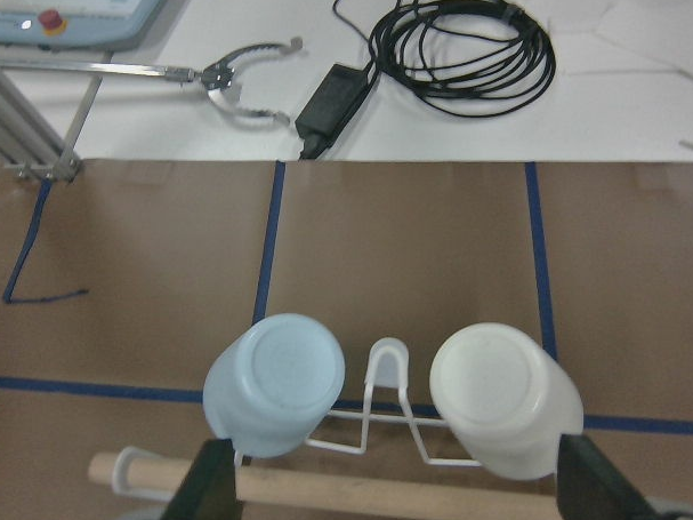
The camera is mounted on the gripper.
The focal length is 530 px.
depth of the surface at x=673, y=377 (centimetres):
39.0
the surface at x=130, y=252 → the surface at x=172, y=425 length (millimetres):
172
